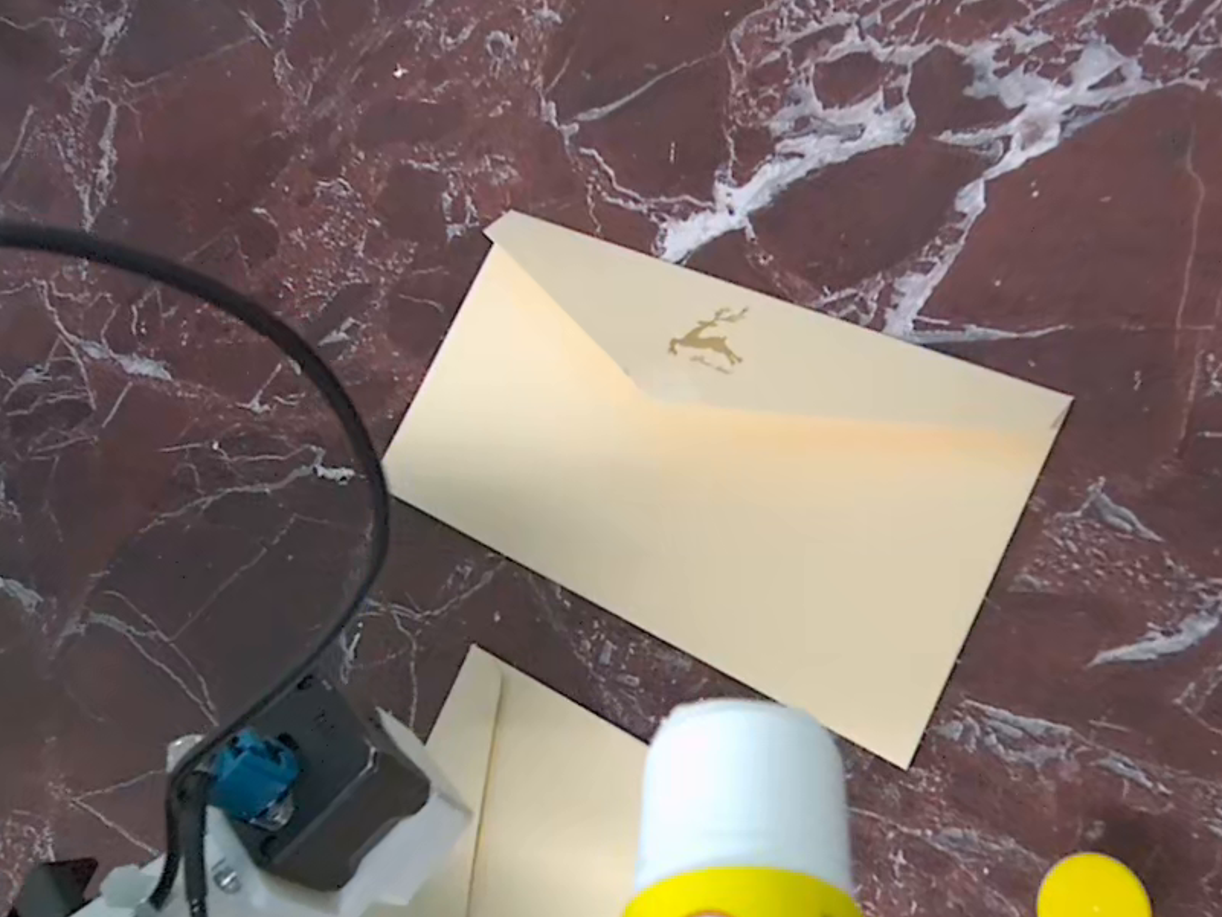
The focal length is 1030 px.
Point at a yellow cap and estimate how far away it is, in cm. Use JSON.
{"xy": [1097, 913], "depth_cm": 23.9}
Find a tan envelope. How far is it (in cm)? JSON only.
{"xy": [762, 473], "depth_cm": 32.6}
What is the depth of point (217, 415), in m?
0.421
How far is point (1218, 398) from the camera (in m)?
0.282
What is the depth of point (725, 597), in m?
0.319
